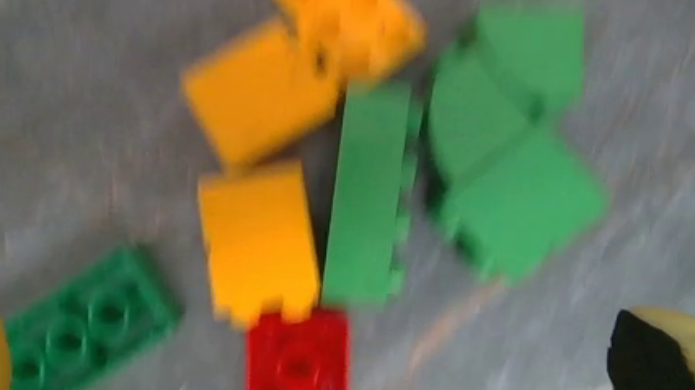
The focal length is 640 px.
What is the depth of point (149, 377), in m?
0.219
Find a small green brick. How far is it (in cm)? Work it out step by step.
Pixel: (113, 309)
Edge pixels: (44, 300), (98, 379)
Size in pixels = √((98 - 44)² + (379 - 300)²) = 96 px
True size ≈ 3.0 cm
Distance from the camera = focal length · true size / size in pixels = 640 · 3.0 / 96 = 20.0 cm
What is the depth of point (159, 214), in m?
0.225
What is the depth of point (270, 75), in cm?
19.6
